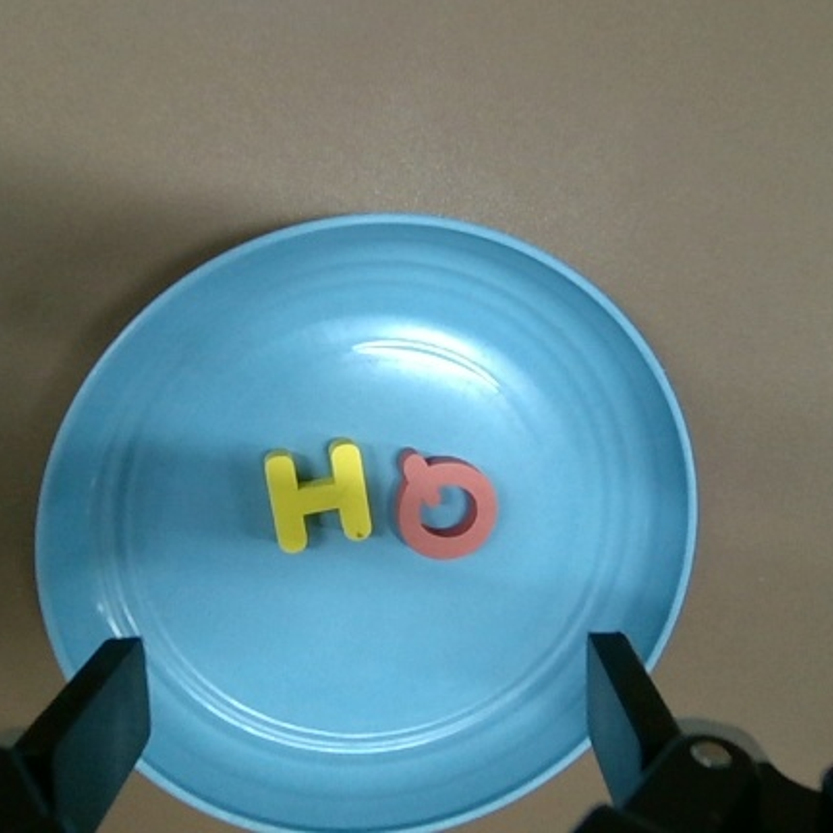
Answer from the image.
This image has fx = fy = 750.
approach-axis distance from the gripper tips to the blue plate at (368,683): 3.1 inches
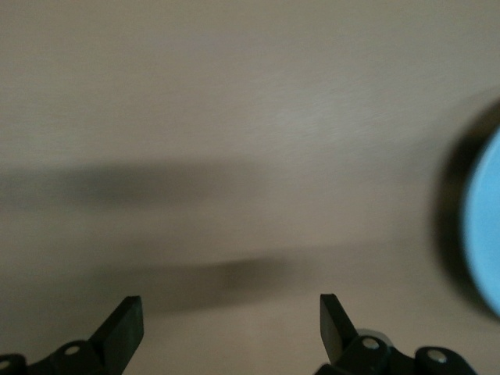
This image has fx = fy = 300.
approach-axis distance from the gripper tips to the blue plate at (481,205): 2.5 inches
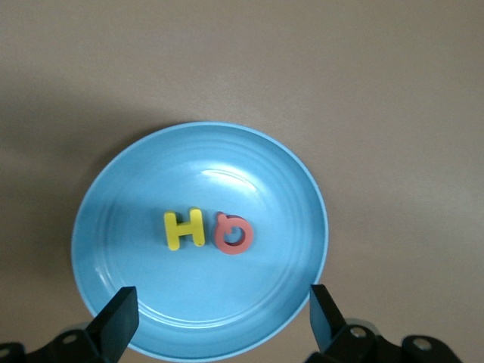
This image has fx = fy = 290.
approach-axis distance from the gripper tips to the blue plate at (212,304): 3.4 inches
